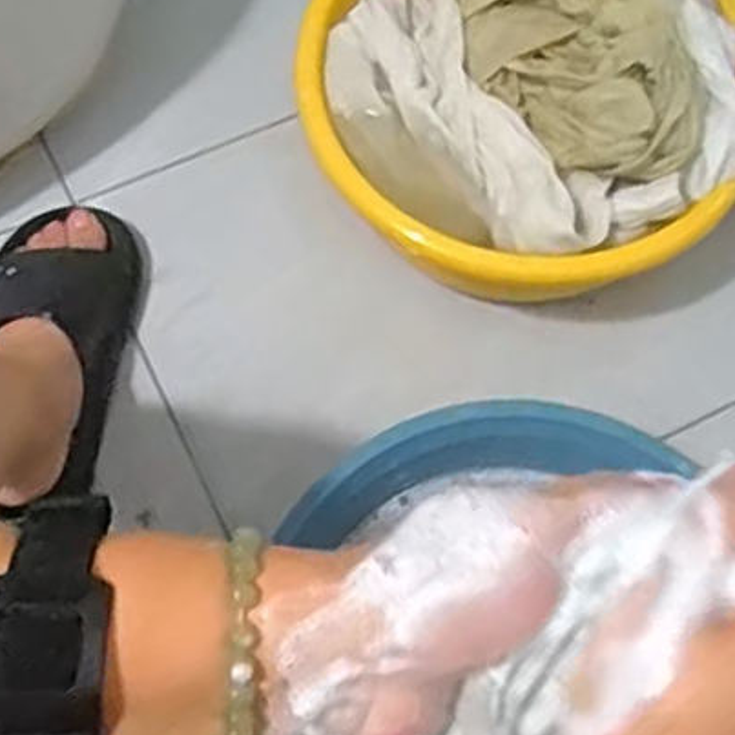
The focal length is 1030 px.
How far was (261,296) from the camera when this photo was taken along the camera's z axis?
0.84 meters

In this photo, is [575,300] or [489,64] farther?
[575,300]

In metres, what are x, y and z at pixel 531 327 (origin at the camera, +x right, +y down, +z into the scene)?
(0.134, -0.033, 0.837)

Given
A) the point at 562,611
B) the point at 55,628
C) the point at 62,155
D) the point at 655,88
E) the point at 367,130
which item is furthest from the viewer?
the point at 62,155

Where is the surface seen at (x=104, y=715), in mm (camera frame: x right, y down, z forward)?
(-68, 90, 266)

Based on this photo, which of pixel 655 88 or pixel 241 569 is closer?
pixel 241 569

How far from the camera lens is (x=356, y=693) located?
27.9cm

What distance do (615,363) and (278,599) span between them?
60.1 cm

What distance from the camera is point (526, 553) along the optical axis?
11.01 inches

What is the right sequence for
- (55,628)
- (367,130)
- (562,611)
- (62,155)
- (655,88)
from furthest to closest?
(62,155), (367,130), (655,88), (562,611), (55,628)

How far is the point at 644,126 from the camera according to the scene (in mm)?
702

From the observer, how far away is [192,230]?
87.7 centimetres

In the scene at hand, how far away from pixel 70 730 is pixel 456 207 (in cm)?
57.8

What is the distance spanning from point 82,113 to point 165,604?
0.78 meters

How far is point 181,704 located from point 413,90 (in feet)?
1.91

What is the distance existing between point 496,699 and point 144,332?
0.59 meters

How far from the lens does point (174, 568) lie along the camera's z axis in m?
0.28

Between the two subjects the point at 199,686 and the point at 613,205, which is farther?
the point at 613,205

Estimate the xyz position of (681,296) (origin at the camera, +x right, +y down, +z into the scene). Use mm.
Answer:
(263, -60, 859)

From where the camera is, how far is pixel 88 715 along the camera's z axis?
26.4 cm

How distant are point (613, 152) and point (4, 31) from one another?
1.371 feet

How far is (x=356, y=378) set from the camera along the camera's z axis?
0.81 meters

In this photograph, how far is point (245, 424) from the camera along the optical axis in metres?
0.80
